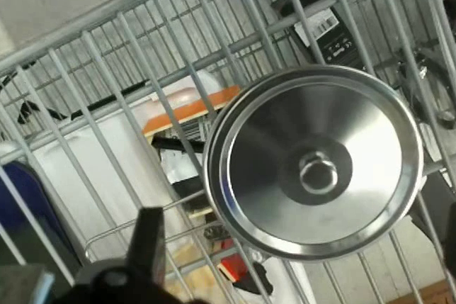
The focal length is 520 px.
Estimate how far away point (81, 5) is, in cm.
93.7
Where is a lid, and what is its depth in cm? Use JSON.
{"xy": [314, 149], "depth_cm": 25.5}
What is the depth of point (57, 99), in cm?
95.4
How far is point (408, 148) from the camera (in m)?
0.248
